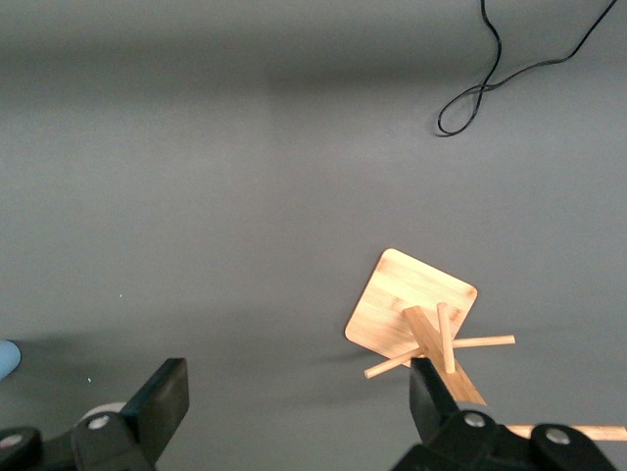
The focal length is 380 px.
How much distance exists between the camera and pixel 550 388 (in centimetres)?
61.0

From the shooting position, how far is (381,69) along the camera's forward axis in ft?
1.865

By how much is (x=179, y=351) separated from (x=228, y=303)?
0.391 ft

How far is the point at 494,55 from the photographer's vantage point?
0.560m

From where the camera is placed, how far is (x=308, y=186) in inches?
23.28

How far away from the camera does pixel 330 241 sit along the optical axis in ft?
1.964

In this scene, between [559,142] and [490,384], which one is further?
[490,384]

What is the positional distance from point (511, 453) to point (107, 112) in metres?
0.672

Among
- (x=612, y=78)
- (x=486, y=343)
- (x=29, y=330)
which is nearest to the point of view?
(x=486, y=343)

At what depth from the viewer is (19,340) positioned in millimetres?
638

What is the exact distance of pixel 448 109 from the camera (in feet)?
1.871

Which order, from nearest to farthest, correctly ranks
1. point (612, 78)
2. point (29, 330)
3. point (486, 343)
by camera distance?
1. point (486, 343)
2. point (612, 78)
3. point (29, 330)

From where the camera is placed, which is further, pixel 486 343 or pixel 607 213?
pixel 607 213

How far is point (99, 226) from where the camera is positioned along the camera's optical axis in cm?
61.1

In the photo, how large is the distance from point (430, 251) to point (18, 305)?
688 mm

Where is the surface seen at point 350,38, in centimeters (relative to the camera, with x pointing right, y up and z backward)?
(5.1, 29.7, -56.5)

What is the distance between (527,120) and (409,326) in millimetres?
357

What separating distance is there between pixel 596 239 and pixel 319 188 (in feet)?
1.429

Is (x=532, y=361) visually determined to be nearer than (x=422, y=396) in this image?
No

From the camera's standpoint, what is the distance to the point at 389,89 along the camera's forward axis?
1.873 feet

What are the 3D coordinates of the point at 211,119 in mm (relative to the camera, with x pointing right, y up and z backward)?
(-163, 182, -586)

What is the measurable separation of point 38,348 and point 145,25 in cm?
55.9

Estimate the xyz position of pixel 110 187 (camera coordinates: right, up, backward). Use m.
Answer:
(-0.330, 0.079, -0.604)
